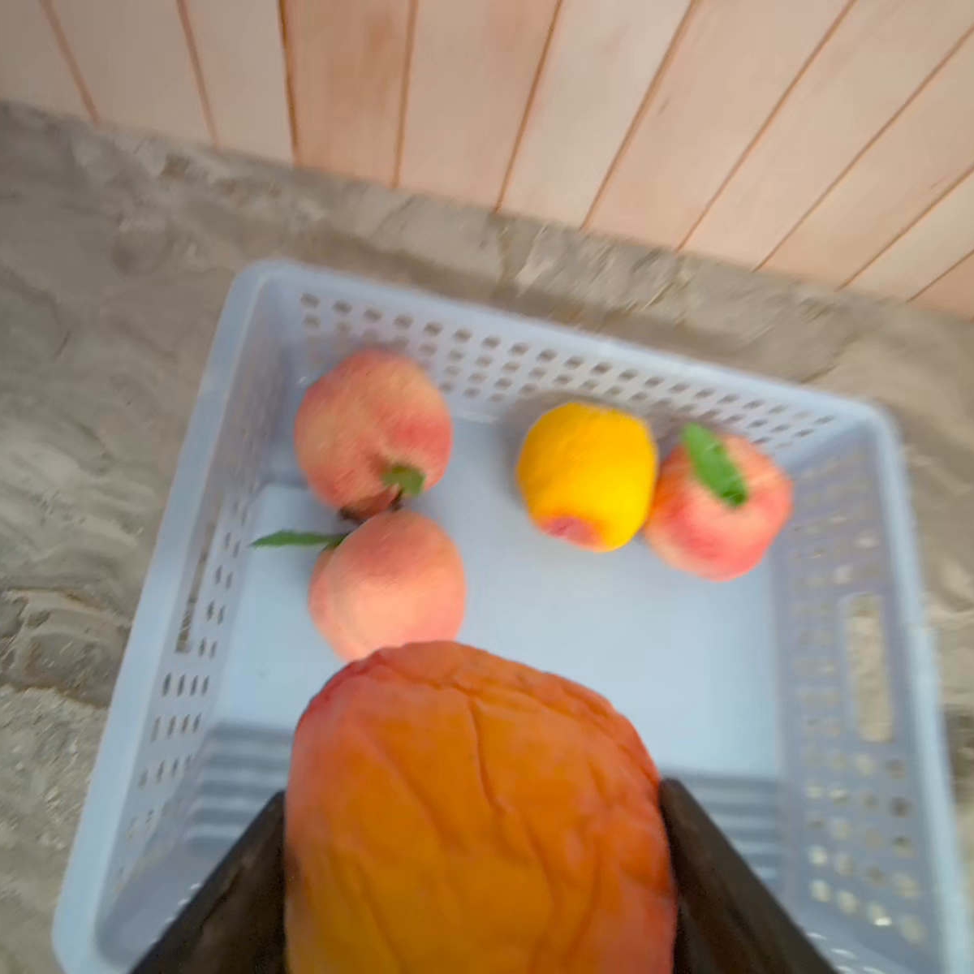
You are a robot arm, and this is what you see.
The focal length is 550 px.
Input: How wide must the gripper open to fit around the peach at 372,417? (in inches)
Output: 3
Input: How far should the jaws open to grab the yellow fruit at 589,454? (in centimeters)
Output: 7
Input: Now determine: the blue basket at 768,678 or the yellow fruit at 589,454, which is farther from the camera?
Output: blue basket
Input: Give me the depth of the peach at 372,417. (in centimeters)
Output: 24
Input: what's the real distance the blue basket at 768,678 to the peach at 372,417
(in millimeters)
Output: 268
